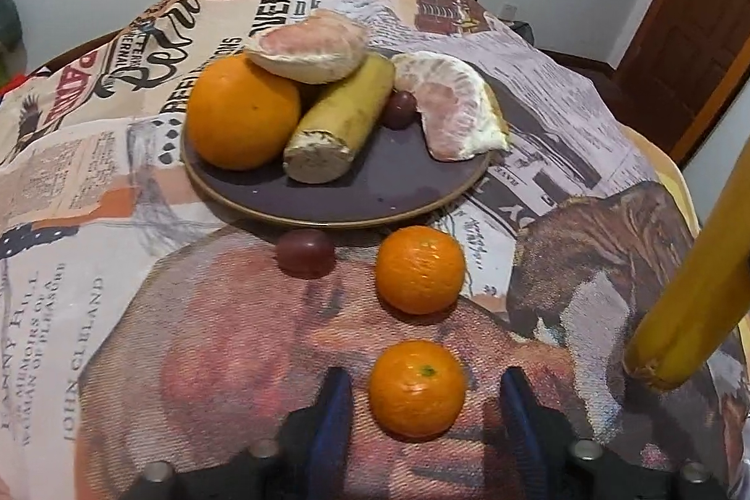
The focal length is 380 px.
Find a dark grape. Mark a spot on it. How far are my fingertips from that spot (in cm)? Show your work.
Where the fingertips would meet: pixel (427, 379), depth ≈ 13.1 cm
Dark grape: pixel (305, 253), depth ≈ 15.4 cm
Ahead = object depth - fingertip depth = 15.4 - 13.1 = 2.3 cm
Right of the fingertips ≈ -5.2 cm
Down from the fingertips ≈ -4.6 cm
Distance = √(ahead² + right² + down²) = √(2.3² + (-5.2)² + (-4.6)²) = 7.3 cm
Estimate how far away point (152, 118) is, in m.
0.190
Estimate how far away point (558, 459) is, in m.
0.074
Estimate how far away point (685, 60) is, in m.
1.421
